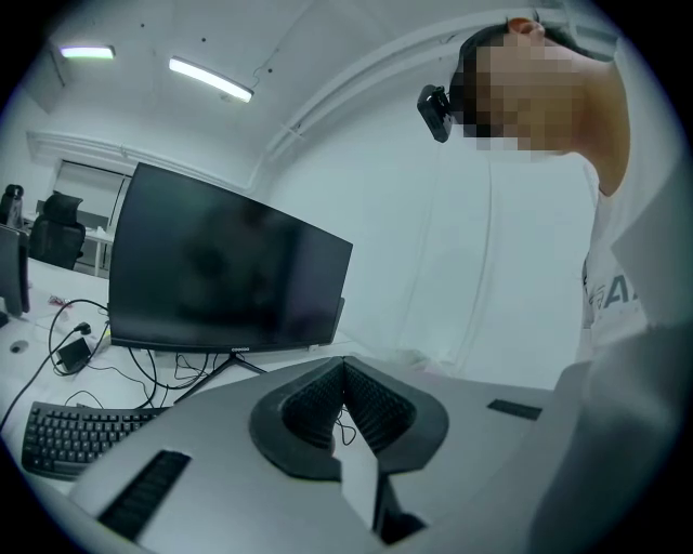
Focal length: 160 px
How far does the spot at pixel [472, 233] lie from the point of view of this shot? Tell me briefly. From where the picture was taken, the spot at pixel [472, 233] is about 60.8 cm away.
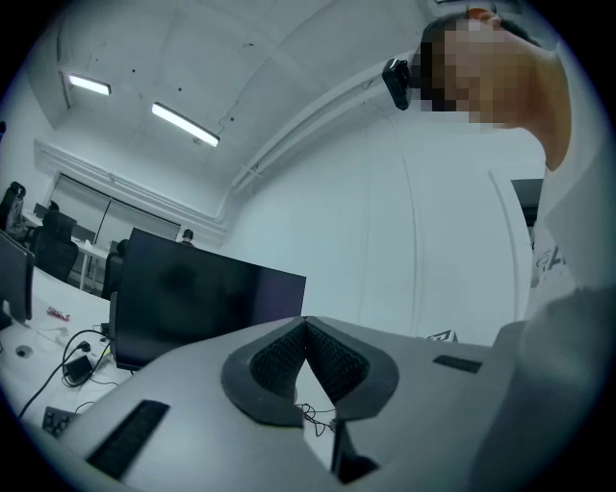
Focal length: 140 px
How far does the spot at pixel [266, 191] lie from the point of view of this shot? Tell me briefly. From where the picture was taken, the spot at pixel [266, 191] is about 243.1 cm away.
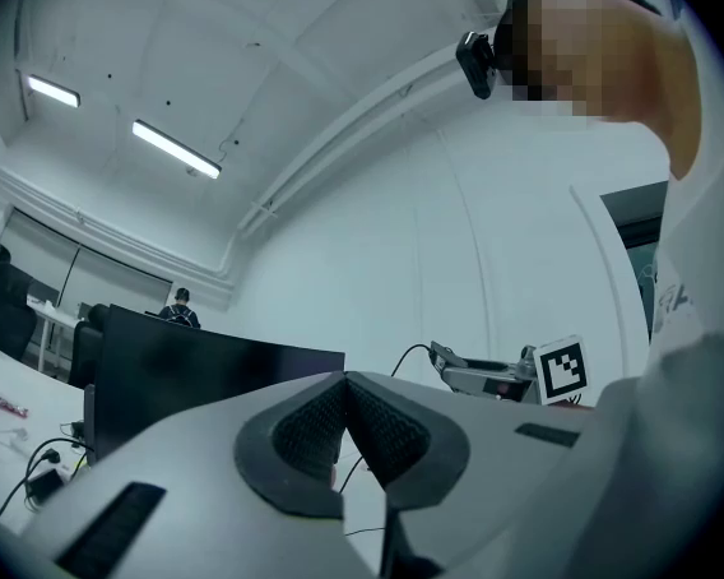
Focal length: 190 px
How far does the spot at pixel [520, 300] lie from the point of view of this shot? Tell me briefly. From where the picture was taken, the spot at pixel [520, 300] is about 63.6 cm away.
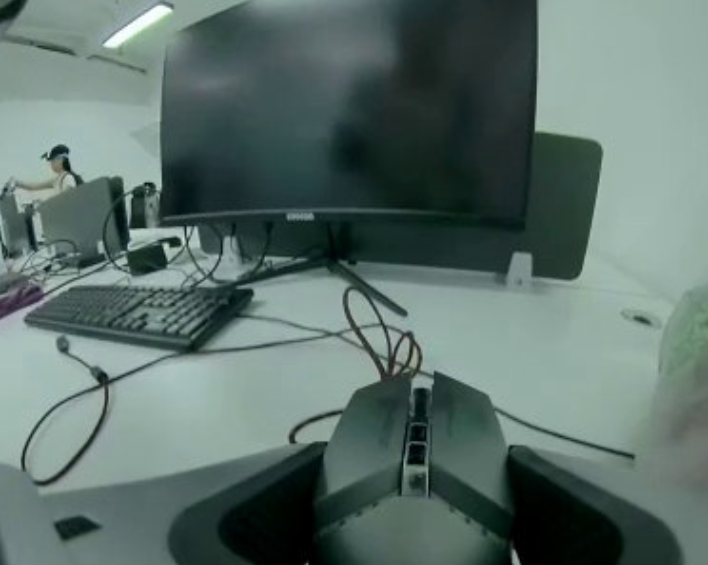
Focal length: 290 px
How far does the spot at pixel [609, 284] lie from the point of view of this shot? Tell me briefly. From where the picture was taken, the spot at pixel [609, 284] is about 44.5 cm away.
